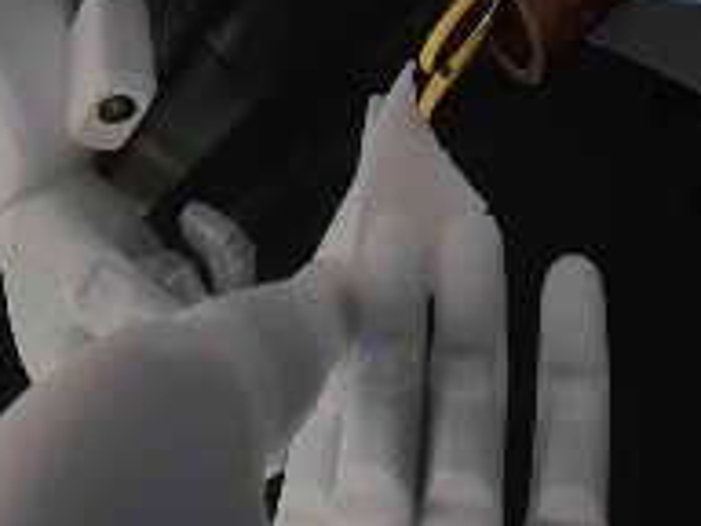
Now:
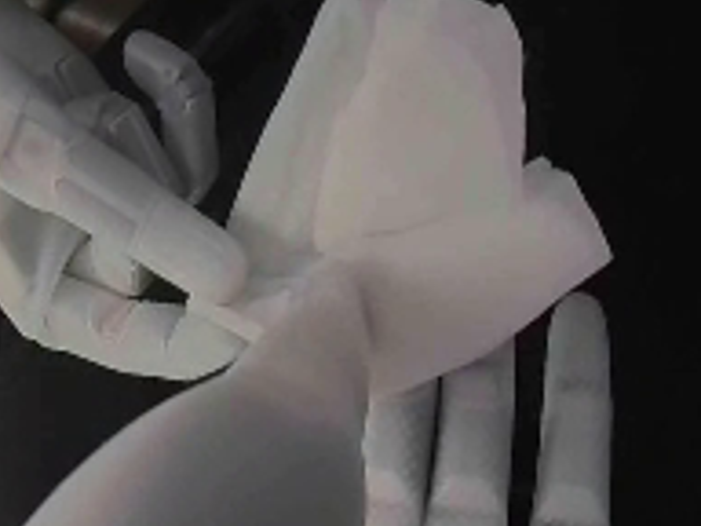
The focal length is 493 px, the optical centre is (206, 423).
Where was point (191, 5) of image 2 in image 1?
[219, 187]
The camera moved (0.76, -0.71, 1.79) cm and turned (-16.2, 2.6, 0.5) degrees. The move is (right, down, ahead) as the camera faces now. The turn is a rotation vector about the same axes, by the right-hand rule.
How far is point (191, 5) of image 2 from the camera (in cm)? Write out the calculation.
In image 1: (219, 187)
Lens distortion: too large to triangulate
Depth by eye ≈ 93.3 cm
